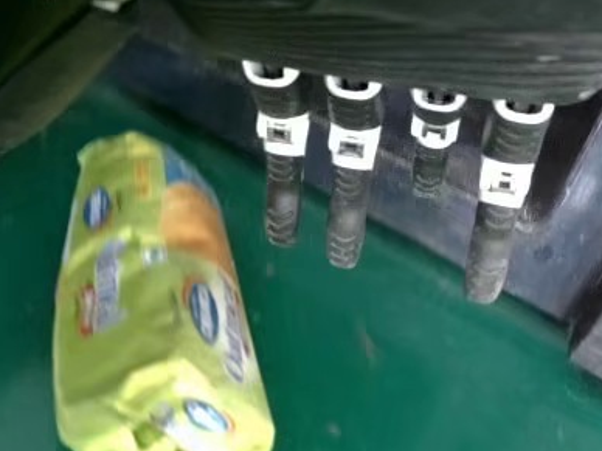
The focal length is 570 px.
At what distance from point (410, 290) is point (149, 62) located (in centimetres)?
21.4

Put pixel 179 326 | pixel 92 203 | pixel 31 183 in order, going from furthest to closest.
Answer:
1. pixel 31 183
2. pixel 92 203
3. pixel 179 326

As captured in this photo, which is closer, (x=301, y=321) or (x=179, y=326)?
(x=179, y=326)

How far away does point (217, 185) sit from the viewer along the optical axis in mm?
301

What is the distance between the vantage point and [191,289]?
153 millimetres

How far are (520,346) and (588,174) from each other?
86 mm

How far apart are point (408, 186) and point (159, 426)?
7.46 inches

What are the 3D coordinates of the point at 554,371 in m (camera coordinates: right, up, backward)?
(0.115, -0.069, -0.240)

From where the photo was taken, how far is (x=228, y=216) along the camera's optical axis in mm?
283

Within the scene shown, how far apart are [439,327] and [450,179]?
0.074 m

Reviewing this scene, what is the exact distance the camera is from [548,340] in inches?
10.04

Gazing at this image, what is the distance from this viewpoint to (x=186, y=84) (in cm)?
33.4

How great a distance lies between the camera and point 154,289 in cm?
15.2

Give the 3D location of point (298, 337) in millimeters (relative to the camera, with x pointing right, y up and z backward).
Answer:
(-2, -46, -232)

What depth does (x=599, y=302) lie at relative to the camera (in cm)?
22.6

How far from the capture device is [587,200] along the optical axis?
0.234 metres

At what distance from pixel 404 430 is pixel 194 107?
22.3 centimetres

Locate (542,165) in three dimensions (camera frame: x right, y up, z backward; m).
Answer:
(0.109, 0.027, -0.241)

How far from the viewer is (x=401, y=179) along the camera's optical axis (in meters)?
0.283

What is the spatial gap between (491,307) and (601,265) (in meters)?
0.058

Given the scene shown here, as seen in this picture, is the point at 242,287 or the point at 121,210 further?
the point at 242,287

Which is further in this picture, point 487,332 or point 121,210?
point 487,332

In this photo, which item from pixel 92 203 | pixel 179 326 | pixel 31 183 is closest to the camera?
pixel 179 326
